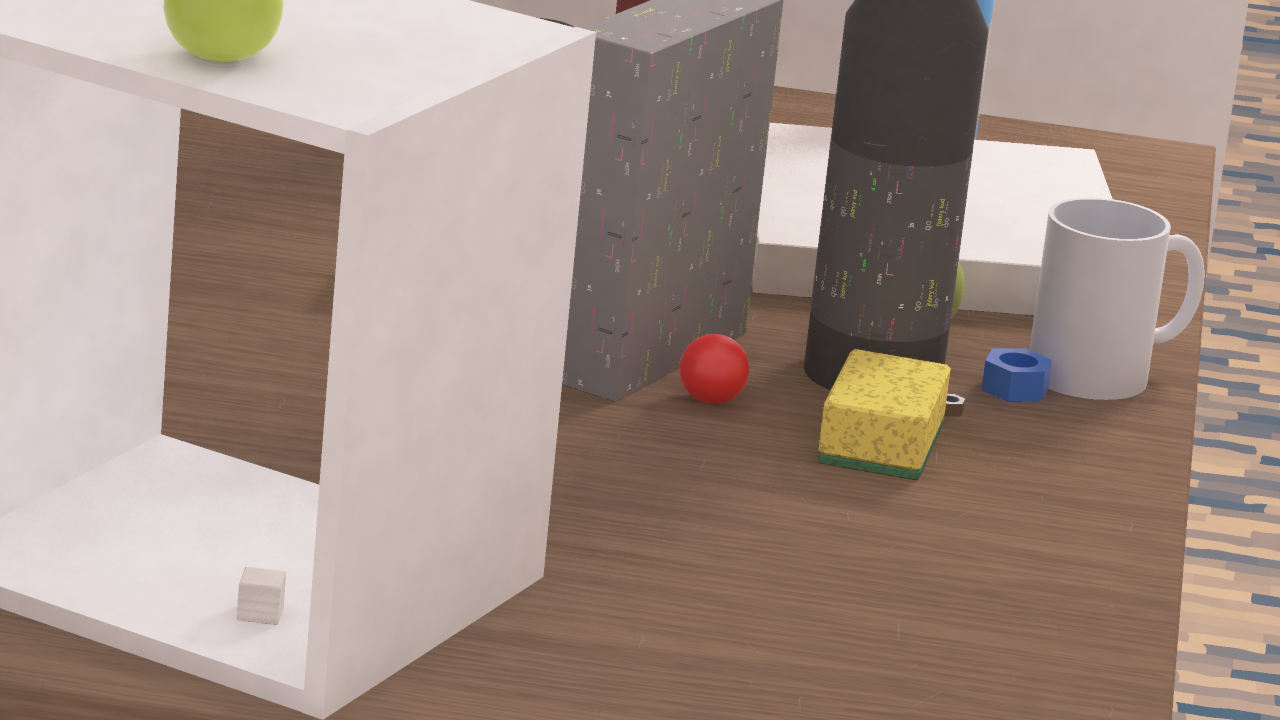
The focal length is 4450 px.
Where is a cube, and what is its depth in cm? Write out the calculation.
Position in the image: (261, 595)
Edge pixels: (258, 622), (264, 569)
Apparent size = sqrt((264 - 258)^2 + (622 - 569)^2) = 53 px
Real size: about 2.9 cm
Distance = focal length * real size / apparent size = 4450 * 2.9 / 53 = 243.5 cm
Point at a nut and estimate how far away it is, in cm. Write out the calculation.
Position in the image: (1016, 375)
Edge pixels: (984, 370), (1048, 379)
Apparent size = sqrt((1048 - 984)^2 + (379 - 370)^2) = 65 px
Real size: about 4.0 cm
Distance = focal length * real size / apparent size = 4450 * 4.0 / 65 = 273.8 cm
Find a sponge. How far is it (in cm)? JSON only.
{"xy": [884, 414], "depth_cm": 264.1}
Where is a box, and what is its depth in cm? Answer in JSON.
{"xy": [669, 186], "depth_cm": 270.3}
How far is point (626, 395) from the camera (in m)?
2.729
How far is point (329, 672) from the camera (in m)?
2.277
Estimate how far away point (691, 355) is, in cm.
271.4
